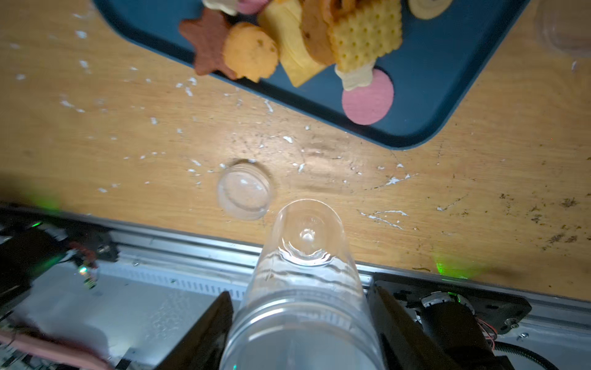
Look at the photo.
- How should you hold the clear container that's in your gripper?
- Gently but firmly, without squeezing hard
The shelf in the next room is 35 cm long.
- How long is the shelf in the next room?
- 35 cm
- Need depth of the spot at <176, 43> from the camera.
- 0.182 metres
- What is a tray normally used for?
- Holding or carrying items
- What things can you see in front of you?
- There's a blue tray of cookie- and cracker-like pieces, some clear containers, a scuffed wooden table and some metal rails with wiring.
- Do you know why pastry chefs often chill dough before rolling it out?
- To firm up the fat
